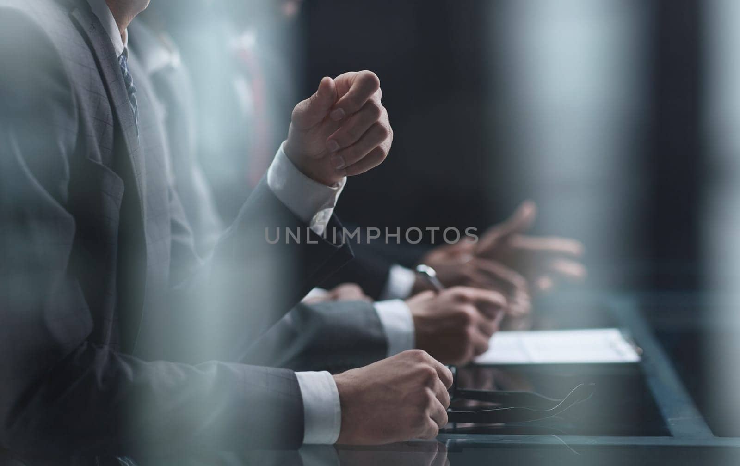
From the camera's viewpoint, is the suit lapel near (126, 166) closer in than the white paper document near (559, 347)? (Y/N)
Y
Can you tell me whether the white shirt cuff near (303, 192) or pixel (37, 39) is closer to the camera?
pixel (37, 39)
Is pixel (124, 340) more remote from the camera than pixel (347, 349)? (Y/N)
N
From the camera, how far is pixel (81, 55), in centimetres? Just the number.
92.2
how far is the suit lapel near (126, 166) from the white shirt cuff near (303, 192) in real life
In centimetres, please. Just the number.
18.1
